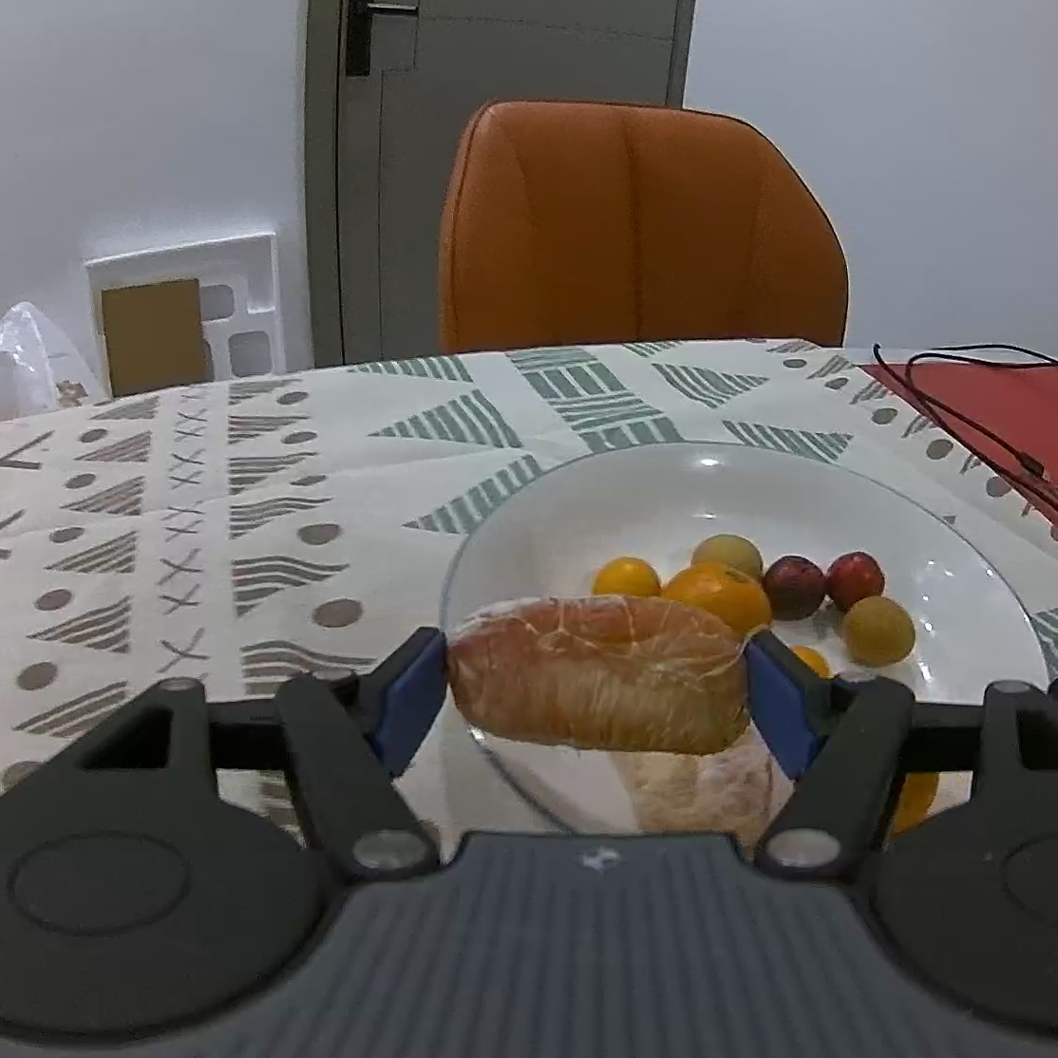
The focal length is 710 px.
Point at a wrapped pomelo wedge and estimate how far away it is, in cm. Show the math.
Position in the image: (597, 677)
Endpoints: (595, 748), (602, 596)
Size in the image = √((602 - 595)² + (748 - 596)²) = 152 px
Actual size ≈ 2.9 cm
Distance = focal length · actual size / size in the image = 710 · 2.9 / 152 = 13.5 cm
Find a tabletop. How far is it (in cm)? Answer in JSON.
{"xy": [132, 525], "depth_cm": 27.2}
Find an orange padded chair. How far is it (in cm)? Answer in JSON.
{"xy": [635, 231], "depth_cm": 71.9}
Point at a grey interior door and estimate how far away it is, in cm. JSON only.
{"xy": [512, 31], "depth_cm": 134.3}
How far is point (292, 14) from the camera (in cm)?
115.2
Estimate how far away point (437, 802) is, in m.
0.187
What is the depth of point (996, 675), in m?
0.213
